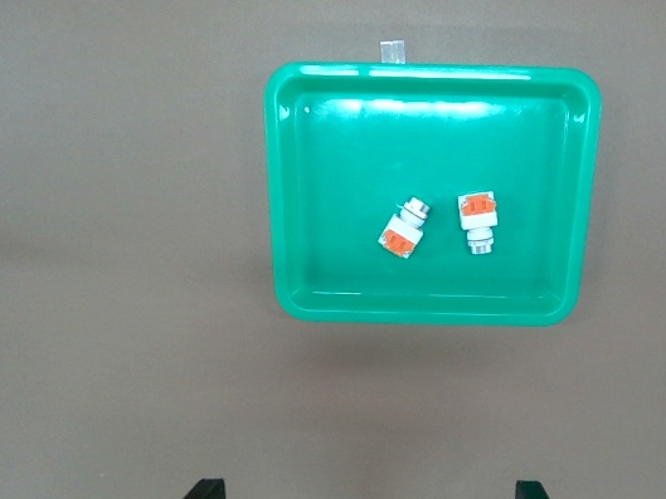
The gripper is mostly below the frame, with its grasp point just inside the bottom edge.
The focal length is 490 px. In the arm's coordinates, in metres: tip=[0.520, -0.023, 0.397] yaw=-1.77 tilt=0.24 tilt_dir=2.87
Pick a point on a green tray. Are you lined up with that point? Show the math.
Green tray: at (364, 137)
Spot straight below the gripper: (398, 253)
Error right in the image ≈ -0.035 m
Error up in the image ≈ 0.118 m
Image right, in the arm's axes = (cos(yaw), sin(yaw)) = (cos(-1.77), sin(-1.77)) = (-0.198, -0.980)
Image up, in the arm's axes = (-sin(yaw), cos(yaw)) = (0.980, -0.198)
Move = error right × image right + error up × image up = -0.035 × (-0.198, -0.980) + 0.118 × (0.980, -0.198) = (0.123, 0.011) m
New position = tip + move = (0.520, -0.023) + (0.123, 0.011) = (0.643, -0.012) m
Distance to move = √(0.123² + 0.011²) = 0.123 m
Lined up (within 0.02 m)? 0.123 ≥ 0.02, so no
